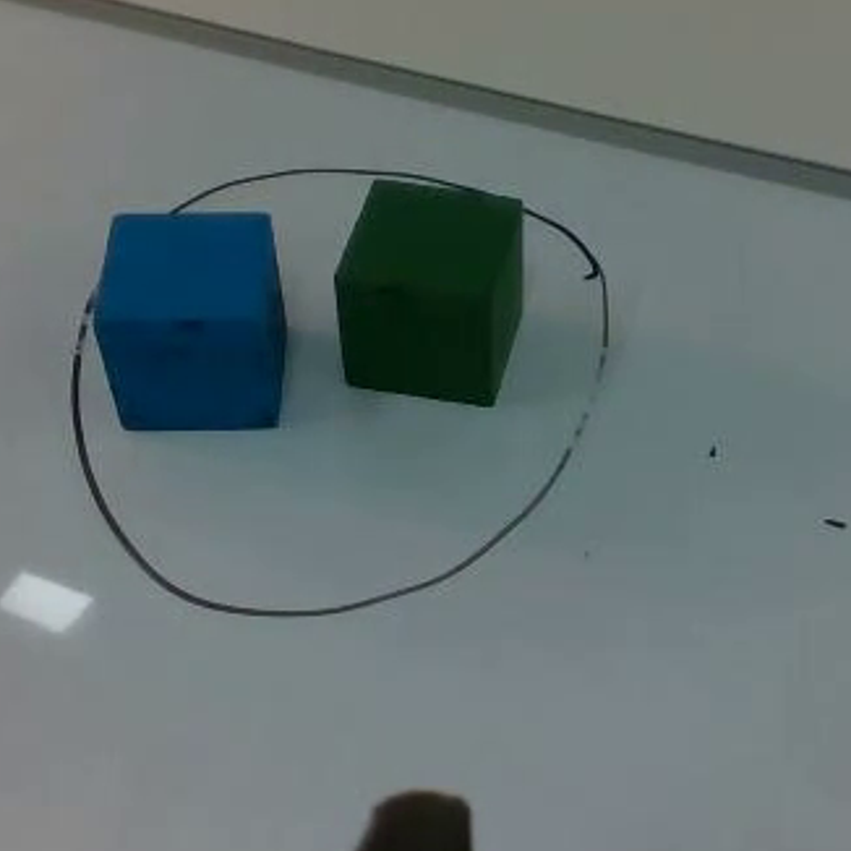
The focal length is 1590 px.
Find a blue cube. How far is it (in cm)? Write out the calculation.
Position in the image: (197, 319)
Opposite edges: (190, 215), (190, 429)
Span in the image = 429 − 215 = 214 px
Real span ≈ 6.6 cm
Depth = focal length × real span / span in the image = 1590 × 6.6 / 214 = 49.0 cm
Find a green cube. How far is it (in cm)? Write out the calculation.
Position in the image: (429, 293)
Opposite edges: (414, 394), (443, 185)
Span in the image = √((443 − 414)² + (394 − 185)²) = 211 px
Real span ≈ 6.7 cm
Depth = focal length × real span / span in the image = 1590 × 6.7 / 211 = 50.5 cm
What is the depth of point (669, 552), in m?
0.471
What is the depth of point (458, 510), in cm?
48.2
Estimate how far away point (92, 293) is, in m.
0.551
